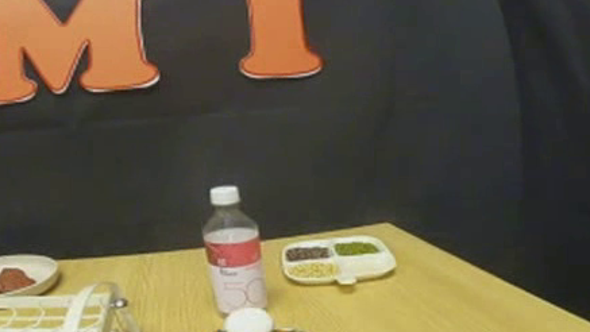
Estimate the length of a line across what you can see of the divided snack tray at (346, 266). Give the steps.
Physical span ≈ 16.1 cm
Edges: (281, 260), (394, 260)
Span in the image = 394 - 281 = 113 px
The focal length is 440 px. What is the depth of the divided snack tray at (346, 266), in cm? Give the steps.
Distance = focal length × physical span / span in the image = 440 × 16.1 / 113 = 62.7 cm
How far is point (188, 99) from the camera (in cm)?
73.6
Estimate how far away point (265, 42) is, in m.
0.742
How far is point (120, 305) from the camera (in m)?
0.405
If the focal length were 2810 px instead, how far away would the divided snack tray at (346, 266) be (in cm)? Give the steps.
Distance = focal length × physical span / span in the image = 2810 × 16.1 / 113 = 400.4 cm
